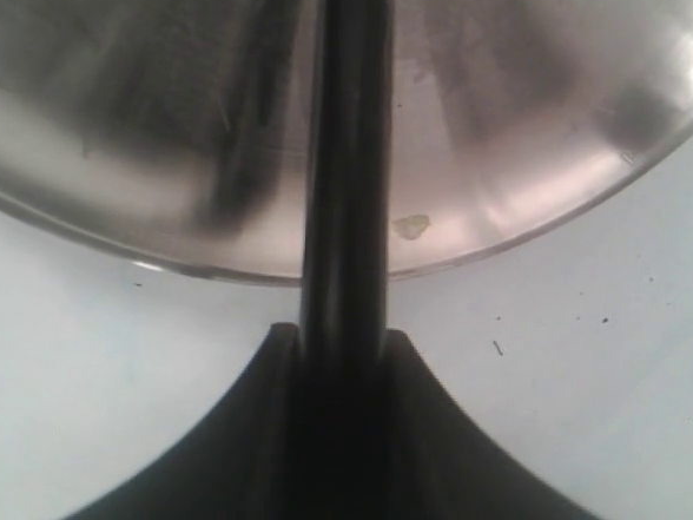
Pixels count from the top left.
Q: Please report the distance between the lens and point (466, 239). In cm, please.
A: 16.4 centimetres.
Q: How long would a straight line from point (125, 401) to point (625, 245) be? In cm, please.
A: 15.9 centimetres.
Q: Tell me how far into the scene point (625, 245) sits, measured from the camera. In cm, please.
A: 18.9 centimetres.
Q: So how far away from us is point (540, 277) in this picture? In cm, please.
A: 18.5 centimetres.
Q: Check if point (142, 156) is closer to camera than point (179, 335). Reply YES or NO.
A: YES.
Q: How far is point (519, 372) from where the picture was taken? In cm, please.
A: 19.6 centimetres.
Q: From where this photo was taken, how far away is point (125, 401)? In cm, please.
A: 16.4 centimetres.
